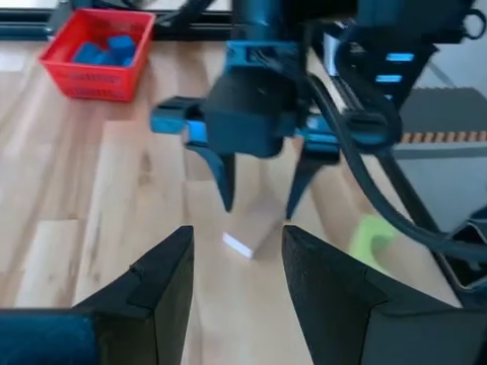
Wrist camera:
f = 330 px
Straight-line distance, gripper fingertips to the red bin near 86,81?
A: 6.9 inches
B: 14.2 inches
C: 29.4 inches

B

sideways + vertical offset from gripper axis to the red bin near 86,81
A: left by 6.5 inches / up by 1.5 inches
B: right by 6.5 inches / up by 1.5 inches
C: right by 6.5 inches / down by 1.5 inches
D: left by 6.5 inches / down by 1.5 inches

A

